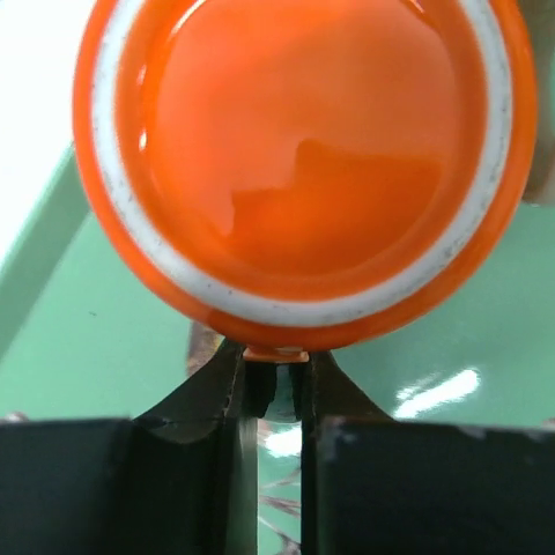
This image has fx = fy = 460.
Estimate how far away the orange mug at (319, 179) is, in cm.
8.7
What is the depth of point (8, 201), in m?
0.182
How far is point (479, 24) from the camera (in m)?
0.080
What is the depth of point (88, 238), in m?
0.178
